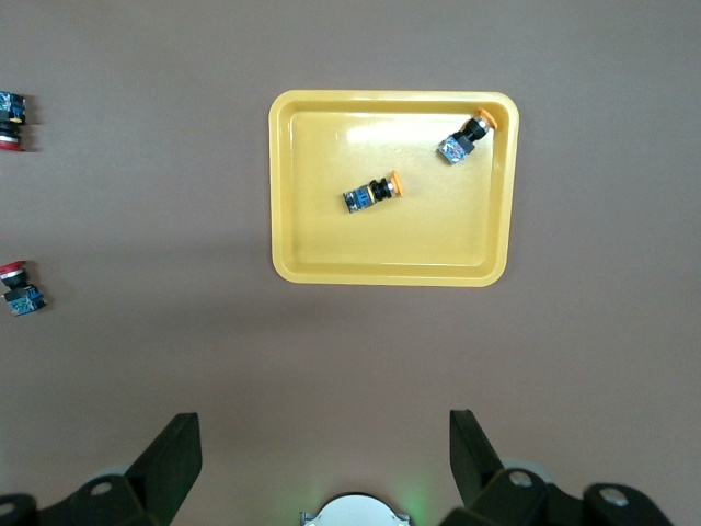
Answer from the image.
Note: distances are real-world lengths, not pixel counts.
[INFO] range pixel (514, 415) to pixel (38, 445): 80.8 centimetres.
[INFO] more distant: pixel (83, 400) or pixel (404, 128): Pixel (83, 400).
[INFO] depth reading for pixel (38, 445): 72.9 centimetres.
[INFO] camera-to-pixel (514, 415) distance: 67.3 centimetres.
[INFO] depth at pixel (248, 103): 59.2 centimetres.
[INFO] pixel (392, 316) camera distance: 64.8 centimetres.
